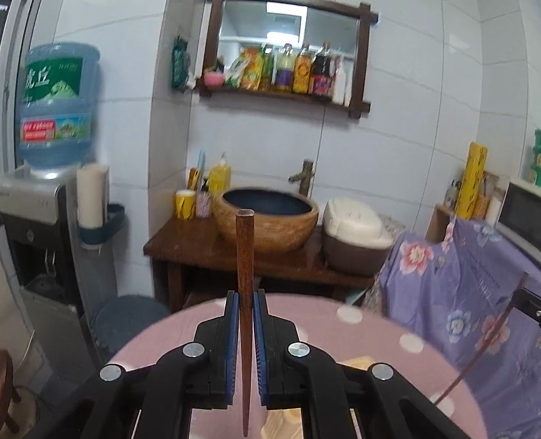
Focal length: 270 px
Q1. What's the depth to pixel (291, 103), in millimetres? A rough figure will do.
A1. 1115 millimetres

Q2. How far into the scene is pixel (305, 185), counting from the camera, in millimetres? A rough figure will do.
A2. 1161 millimetres

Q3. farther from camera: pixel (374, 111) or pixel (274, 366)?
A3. pixel (374, 111)

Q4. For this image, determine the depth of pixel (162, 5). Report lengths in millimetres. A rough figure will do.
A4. 614 millimetres

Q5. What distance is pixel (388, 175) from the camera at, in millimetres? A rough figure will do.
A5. 1219 millimetres

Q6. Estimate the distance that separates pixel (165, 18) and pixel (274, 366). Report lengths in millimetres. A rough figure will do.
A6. 973 millimetres

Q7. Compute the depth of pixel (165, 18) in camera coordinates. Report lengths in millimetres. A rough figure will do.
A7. 651 millimetres

